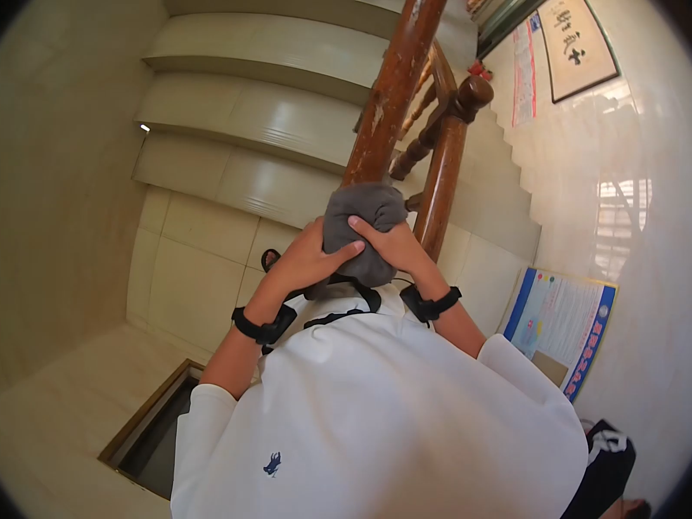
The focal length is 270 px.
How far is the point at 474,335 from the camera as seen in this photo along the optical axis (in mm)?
379

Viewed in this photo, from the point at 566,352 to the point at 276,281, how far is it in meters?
1.46

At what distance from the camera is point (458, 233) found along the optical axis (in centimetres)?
152.0

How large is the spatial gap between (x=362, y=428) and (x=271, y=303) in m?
0.21

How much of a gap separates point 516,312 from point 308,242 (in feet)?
5.33

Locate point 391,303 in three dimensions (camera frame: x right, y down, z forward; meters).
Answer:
(0.090, 0.087, 0.513)

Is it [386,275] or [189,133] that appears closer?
[386,275]

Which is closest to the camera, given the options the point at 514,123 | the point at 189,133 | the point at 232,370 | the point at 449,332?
the point at 232,370

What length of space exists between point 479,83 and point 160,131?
144.6 centimetres

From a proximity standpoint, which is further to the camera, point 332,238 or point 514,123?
point 514,123

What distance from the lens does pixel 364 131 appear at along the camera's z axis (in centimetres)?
46.1

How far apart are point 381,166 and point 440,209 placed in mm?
235

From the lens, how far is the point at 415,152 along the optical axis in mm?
980

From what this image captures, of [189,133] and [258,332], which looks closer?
[258,332]

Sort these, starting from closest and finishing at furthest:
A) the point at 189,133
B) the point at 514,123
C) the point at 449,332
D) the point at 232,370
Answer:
the point at 232,370
the point at 449,332
the point at 189,133
the point at 514,123

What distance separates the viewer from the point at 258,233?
134.5 cm

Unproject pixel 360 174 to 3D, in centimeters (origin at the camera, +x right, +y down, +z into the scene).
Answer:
(2.8, -16.5, 49.9)

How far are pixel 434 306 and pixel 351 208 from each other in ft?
0.65

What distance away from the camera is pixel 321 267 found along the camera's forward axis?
0.37m

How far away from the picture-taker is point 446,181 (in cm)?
63.3

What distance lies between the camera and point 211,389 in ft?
1.06

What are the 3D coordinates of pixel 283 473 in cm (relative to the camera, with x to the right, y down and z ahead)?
(-5.6, 19.8, 18.1)

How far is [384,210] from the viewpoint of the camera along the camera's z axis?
38.1 cm
